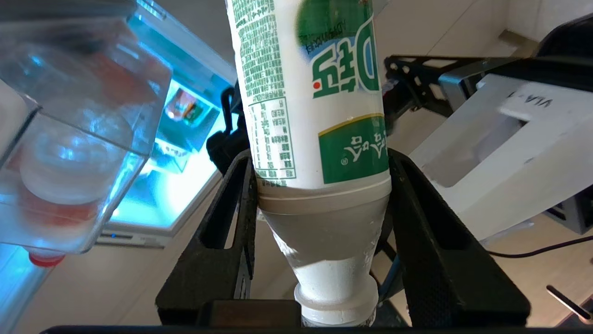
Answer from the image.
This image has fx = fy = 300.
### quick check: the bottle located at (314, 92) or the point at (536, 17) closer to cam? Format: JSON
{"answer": "bottle located at (314, 92)"}

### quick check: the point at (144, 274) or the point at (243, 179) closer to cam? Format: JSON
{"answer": "point at (243, 179)"}

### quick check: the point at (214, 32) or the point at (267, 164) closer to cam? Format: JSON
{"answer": "point at (267, 164)"}

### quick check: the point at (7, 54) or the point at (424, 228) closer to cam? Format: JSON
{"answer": "point at (424, 228)"}

